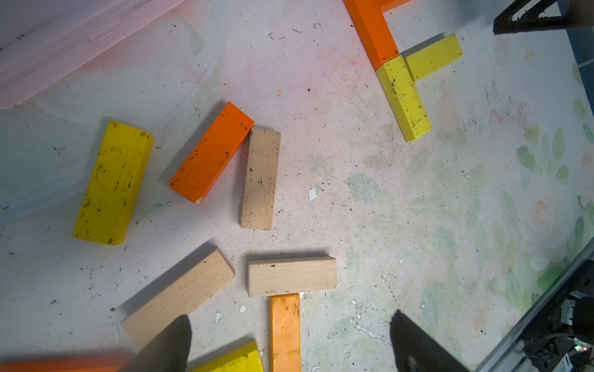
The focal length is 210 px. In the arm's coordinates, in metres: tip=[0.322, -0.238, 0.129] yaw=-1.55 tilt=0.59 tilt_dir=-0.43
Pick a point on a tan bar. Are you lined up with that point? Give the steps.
Tan bar: at (291, 276)
Going straight down, the gripper lands at: (259, 263)
Offset right in the image ≈ 0.031 m
Offset up in the image ≈ -0.014 m
Image right, in the arm's axes = (cos(yaw), sin(yaw)) = (cos(-1.55), sin(-1.55)) = (0.021, -1.000)
Image up, in the arm's axes = (-sin(yaw), cos(yaw)) = (1.000, 0.021)
Move = offset right × image right + offset up × image up = 0.031 × (0.021, -1.000) + (-0.014) × (1.000, 0.021) = (-0.013, -0.031) m
Target = tip + move = (0.322, -0.238) + (-0.013, -0.031) = (0.309, -0.269) m
Length of the move = √((-0.013)² + (-0.031)²) = 0.034 m
Lined up (within 0.02 m)? 0.034 ≥ 0.02, so no
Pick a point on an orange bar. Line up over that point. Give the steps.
Orange bar: at (285, 332)
Going straight down, the gripper lands at: (259, 263)
Offset right in the image ≈ 0.025 m
Offset up in the image ≈ -0.063 m
Image right, in the arm's axes = (cos(yaw), sin(yaw)) = (cos(-1.55), sin(-1.55)) = (0.021, -1.000)
Image up, in the arm's axes = (-sin(yaw), cos(yaw)) = (1.000, 0.021)
Move = offset right × image right + offset up × image up = 0.025 × (0.021, -1.000) + (-0.063) × (1.000, 0.021) = (-0.062, -0.026) m
Target = tip + move = (0.322, -0.238) + (-0.062, -0.026) = (0.260, -0.264) m
Length of the move = √((-0.062)² + (-0.026)²) = 0.067 m
Lined up to begin with (within 0.02 m)? 0.067 ≥ 0.02, so no
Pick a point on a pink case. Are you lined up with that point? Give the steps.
Pink case: at (64, 42)
Going straight down, the gripper lands at: (259, 263)
Offset right in the image ≈ -0.142 m
Offset up in the image ≈ 0.158 m
Image right, in the arm's axes = (cos(yaw), sin(yaw)) = (cos(-1.55), sin(-1.55)) = (0.021, -1.000)
Image up, in the arm's axes = (-sin(yaw), cos(yaw)) = (1.000, 0.021)
Move = offset right × image right + offset up × image up = -0.142 × (0.021, -1.000) + 0.158 × (1.000, 0.021) = (0.155, 0.145) m
Target = tip + move = (0.322, -0.238) + (0.155, 0.145) = (0.477, -0.093) m
Length of the move = √(0.155² + 0.145²) = 0.212 m
Lined up (within 0.02 m)? 0.212 ≥ 0.02, so no
